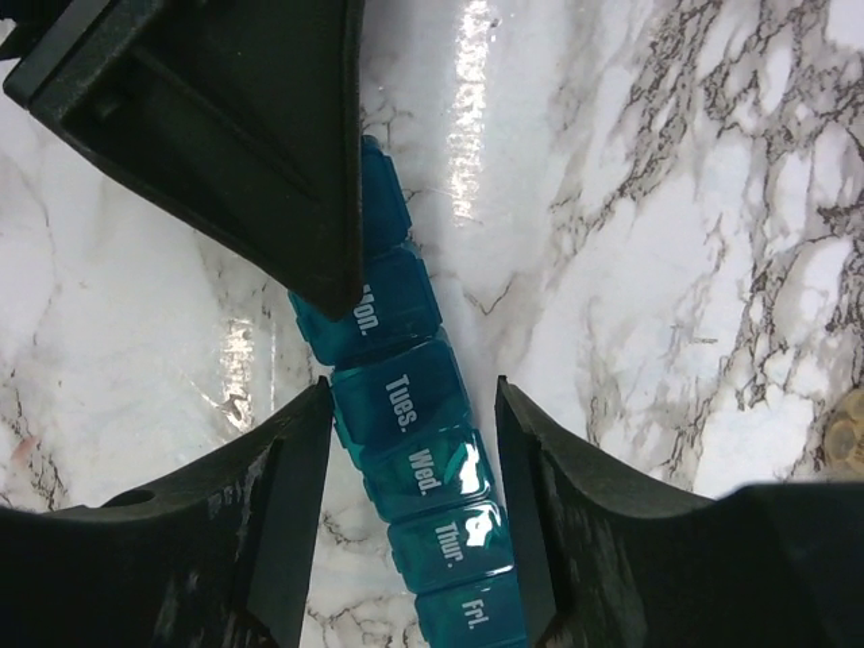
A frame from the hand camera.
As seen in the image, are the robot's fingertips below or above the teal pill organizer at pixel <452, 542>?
above
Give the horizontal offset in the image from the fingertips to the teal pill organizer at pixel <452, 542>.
right by 1.2 centimetres
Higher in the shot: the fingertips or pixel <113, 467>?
the fingertips
